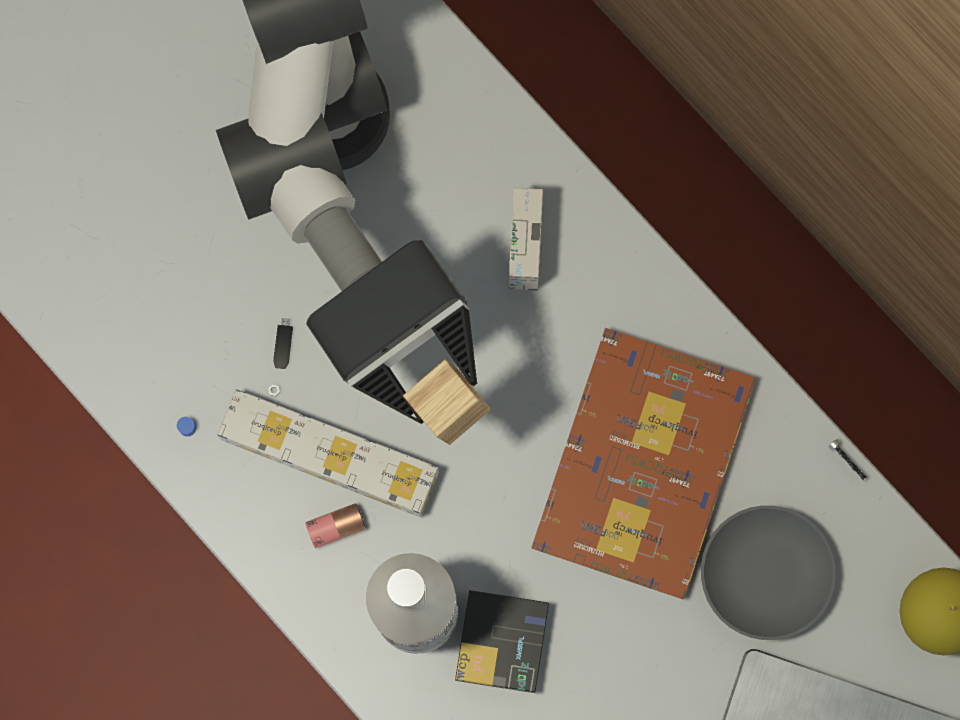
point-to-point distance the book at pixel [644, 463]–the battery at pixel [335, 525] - 0.29 m
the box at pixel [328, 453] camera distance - 2.44 m
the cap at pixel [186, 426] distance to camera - 2.47 m
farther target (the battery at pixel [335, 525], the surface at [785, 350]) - the surface at [785, 350]
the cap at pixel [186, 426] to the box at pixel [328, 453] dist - 0.14 m
